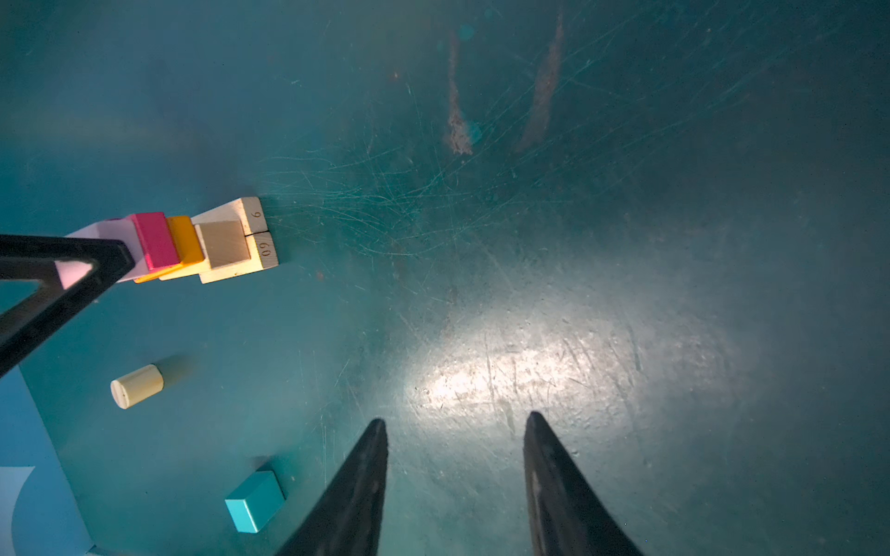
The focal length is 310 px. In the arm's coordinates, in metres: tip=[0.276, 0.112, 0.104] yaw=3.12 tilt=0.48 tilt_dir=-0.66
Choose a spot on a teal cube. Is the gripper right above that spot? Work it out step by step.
Teal cube: at (255, 501)
Going straight down, the gripper lands at: (508, 319)
Offset right in the image: about -0.211 m
Offset up in the image: about -0.181 m
Image right, in the arm's axes = (cos(yaw), sin(yaw)) = (cos(3.12), sin(3.12)) = (-1.000, 0.022)
Image up, in the arm's axes = (-sin(yaw), cos(yaw)) = (-0.022, -1.000)
Move = offset right * image right + offset up * image up = -0.211 * (-1.000, 0.022) + (-0.181) * (-0.022, -1.000) = (0.215, 0.176) m
New position = tip + move = (0.276, 0.112) + (0.215, 0.176) = (0.491, 0.288) m
Length of the move = sqrt(0.215^2 + 0.176^2) = 0.278 m
Lined up (within 0.02 m)? 0.278 >= 0.02, so no
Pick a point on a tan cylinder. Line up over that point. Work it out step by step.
Tan cylinder: at (137, 385)
Going straight down, the gripper lands at: (508, 319)
Offset right in the image: about -0.369 m
Offset up in the image: about -0.113 m
Image right, in the arm's axes = (cos(yaw), sin(yaw)) = (cos(3.12), sin(3.12)) = (-1.000, 0.022)
Image up, in the arm's axes = (-sin(yaw), cos(yaw)) = (-0.022, -1.000)
Move = offset right * image right + offset up * image up = -0.369 * (-1.000, 0.022) + (-0.113) * (-0.022, -1.000) = (0.371, 0.105) m
New position = tip + move = (0.276, 0.112) + (0.371, 0.105) = (0.647, 0.217) m
Length of the move = sqrt(0.371^2 + 0.105^2) = 0.386 m
Lined up before the move (within 0.02 m)? 0.386 >= 0.02, so no
